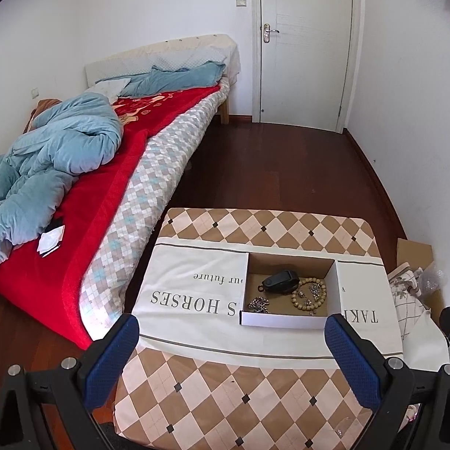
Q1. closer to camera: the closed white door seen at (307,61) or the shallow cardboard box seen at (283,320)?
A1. shallow cardboard box

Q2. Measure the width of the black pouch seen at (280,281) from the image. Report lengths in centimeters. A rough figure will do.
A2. 7

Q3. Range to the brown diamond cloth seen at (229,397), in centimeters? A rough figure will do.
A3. 33

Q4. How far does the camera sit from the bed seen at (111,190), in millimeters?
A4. 593

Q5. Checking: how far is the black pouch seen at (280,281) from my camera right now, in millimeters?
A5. 411

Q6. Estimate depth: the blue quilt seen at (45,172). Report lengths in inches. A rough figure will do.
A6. 23

